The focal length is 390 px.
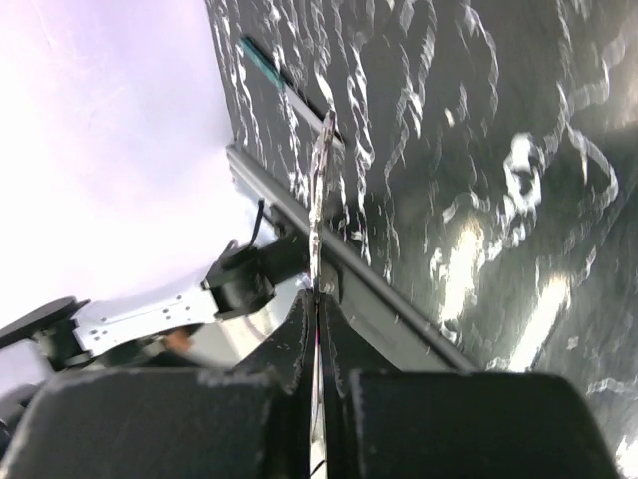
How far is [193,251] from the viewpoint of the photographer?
0.859 meters

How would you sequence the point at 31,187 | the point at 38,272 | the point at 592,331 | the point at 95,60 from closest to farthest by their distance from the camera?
1. the point at 592,331
2. the point at 95,60
3. the point at 31,187
4. the point at 38,272

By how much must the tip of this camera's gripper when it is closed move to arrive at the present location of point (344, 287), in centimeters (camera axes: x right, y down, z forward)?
(3.0, 4.0, 37.5)

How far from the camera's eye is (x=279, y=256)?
21.77 inches

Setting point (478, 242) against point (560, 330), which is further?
point (478, 242)

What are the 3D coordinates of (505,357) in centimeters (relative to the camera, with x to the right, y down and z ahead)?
(14.3, 8.9, 30.4)

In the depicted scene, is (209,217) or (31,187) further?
(209,217)

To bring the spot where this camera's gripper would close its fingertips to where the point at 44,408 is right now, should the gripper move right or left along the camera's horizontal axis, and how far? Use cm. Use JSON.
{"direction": "left", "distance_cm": 2.1}

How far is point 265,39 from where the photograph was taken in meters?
0.442

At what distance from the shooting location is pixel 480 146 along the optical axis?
245 mm

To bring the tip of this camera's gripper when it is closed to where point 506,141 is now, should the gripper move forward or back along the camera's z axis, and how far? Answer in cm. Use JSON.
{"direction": "forward", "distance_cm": 7.9}

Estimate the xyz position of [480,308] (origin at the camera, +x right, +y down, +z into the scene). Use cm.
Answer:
(12.4, 5.1, 30.5)

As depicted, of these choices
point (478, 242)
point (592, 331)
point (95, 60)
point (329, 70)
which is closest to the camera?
point (592, 331)

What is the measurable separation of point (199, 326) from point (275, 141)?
0.913ft

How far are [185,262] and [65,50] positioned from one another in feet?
1.480

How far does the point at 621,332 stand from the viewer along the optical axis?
0.697ft

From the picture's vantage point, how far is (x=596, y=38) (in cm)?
17.0

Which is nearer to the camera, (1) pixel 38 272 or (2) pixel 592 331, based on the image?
(2) pixel 592 331

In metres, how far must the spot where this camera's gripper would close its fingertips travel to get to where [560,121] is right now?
0.155

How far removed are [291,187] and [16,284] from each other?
54.5 cm

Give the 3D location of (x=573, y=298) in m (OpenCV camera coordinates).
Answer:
(0.149, 0.033, 0.230)

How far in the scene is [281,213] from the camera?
619 mm

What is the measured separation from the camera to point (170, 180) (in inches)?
29.09

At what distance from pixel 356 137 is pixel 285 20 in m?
0.145

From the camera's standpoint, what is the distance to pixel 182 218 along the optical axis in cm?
79.7

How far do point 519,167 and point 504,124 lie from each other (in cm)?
2.6

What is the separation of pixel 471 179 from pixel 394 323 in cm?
19.1
